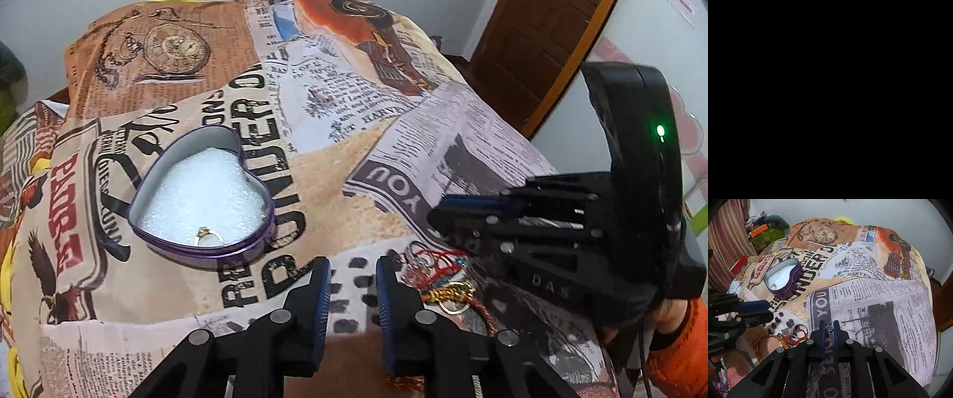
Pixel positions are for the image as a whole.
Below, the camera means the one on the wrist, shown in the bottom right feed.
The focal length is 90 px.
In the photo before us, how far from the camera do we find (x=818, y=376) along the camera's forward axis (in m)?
0.08

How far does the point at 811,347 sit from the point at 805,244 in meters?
0.47

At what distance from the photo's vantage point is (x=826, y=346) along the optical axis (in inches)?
4.17

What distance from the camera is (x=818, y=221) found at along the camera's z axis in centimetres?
42.3

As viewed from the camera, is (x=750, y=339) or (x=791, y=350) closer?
(x=791, y=350)

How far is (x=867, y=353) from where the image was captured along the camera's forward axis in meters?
0.06

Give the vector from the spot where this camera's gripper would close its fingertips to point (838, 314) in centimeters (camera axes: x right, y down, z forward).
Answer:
(1.4, -1.7, 0.2)

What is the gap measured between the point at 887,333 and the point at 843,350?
9.0 cm

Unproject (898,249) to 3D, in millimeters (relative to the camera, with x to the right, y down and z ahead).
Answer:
(342, -242, 311)

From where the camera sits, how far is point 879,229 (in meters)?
0.42

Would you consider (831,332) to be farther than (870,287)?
No

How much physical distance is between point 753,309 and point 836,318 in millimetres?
121

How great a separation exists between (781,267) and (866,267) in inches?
8.24

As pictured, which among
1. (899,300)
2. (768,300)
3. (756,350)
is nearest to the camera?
(756,350)

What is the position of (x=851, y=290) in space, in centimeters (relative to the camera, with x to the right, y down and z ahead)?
(3.8, -1.4, 14.3)

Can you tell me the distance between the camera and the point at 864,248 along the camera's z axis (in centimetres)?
26.0

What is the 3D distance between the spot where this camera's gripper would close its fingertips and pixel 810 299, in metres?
0.05

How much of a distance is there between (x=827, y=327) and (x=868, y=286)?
98 mm

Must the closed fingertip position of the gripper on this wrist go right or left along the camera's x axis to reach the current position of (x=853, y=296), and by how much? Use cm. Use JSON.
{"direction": "right", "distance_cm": 3.7}

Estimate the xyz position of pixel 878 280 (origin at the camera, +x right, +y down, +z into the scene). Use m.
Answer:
(0.101, -0.039, 0.166)

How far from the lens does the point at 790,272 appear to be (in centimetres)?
18.5

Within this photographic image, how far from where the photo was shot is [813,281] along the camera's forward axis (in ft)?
0.68

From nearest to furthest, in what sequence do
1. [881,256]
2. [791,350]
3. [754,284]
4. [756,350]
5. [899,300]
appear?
1. [791,350]
2. [756,350]
3. [899,300]
4. [754,284]
5. [881,256]

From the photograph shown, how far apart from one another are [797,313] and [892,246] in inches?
20.08

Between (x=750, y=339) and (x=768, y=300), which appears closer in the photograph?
(x=750, y=339)

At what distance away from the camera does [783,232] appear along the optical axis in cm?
124.8

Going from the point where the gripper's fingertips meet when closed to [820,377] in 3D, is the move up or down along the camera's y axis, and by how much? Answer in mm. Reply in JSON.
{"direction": "down", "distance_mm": 50}
